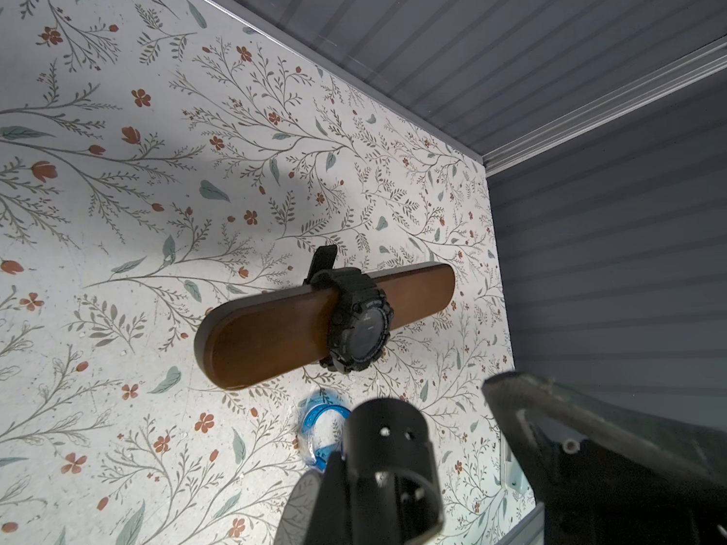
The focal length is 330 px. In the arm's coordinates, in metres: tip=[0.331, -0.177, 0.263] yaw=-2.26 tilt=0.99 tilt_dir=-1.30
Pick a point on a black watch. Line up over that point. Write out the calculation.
Black watch: pixel (362, 315)
Where the gripper would land: (341, 466)
Gap right in the picture ≈ 0.078 m
Gap up in the picture ≈ 0.061 m
Picture right, in the arm's axes = (cos(yaw), sin(yaw)) = (cos(-2.26), sin(-2.26)) = (-0.636, -0.772)
Picture up, in the arm's axes = (-sin(yaw), cos(yaw)) = (0.772, -0.636)
Move = gap right × picture right + gap up × picture up = 0.078 × (-0.636, -0.772) + 0.061 × (0.772, -0.636) = (-0.003, -0.099) m
Goal = tip + move = (0.331, -0.177) + (-0.003, -0.099) = (0.328, -0.276) m
Distance to move = √((-0.003)² + (-0.099)²) = 0.099 m
Lined up before moving (within 0.02 m)? 0.099 ≥ 0.02, so no
